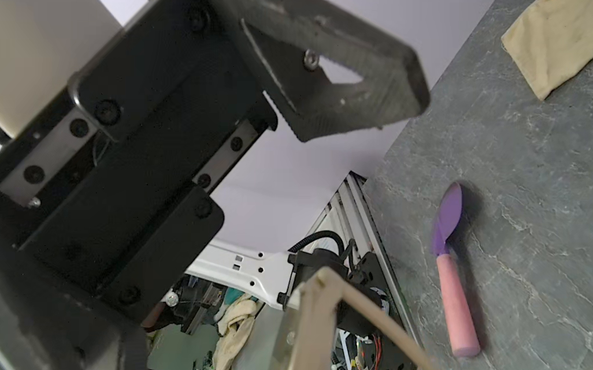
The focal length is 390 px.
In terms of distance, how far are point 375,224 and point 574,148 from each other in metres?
0.29

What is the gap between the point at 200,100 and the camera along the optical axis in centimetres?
13.0

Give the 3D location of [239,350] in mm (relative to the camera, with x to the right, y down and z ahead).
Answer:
(-136, 369, 888)

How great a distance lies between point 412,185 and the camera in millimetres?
587

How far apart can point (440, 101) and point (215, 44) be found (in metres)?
0.55

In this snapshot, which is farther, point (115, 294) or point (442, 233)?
point (442, 233)

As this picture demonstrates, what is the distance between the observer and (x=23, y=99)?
11.2cm

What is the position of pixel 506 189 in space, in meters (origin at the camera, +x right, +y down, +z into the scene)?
(0.225, 0.007, 0.434)

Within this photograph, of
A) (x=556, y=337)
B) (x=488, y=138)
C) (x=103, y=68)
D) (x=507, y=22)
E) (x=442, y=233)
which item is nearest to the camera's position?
(x=103, y=68)

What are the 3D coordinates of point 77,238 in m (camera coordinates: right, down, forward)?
(-0.068, 0.016, 0.116)

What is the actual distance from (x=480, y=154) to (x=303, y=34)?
449 millimetres

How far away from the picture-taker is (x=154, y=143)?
4.88 inches

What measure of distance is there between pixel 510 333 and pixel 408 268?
0.17 metres

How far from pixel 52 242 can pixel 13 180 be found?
1.9cm

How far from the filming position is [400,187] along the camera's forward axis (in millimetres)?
612

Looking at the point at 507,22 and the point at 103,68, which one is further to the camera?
the point at 507,22

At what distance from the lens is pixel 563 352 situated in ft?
1.03

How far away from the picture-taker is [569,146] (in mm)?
390

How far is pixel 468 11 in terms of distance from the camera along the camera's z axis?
0.64 meters

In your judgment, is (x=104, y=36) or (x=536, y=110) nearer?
(x=104, y=36)

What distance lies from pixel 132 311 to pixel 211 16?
3.67 inches

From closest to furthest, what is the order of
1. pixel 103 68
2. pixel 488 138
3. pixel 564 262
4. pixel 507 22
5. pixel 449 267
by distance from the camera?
pixel 103 68 → pixel 564 262 → pixel 449 267 → pixel 488 138 → pixel 507 22

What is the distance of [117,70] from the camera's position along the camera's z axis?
0.11 metres
